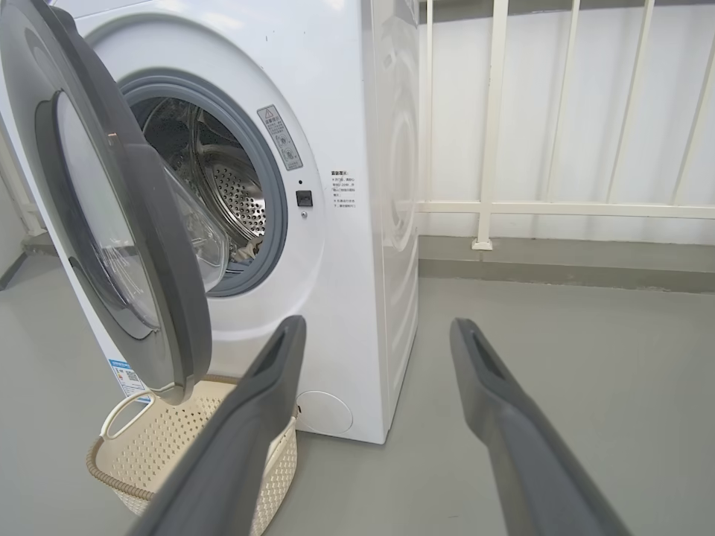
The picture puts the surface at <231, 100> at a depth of 44.1 cm.
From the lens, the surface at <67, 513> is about 55.9 cm away.
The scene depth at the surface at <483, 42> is 96.7 cm.
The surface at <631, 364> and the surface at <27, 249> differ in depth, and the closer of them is the surface at <631, 364>.
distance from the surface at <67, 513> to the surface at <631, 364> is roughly 108.6 cm
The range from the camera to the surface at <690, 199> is 102.5 cm.
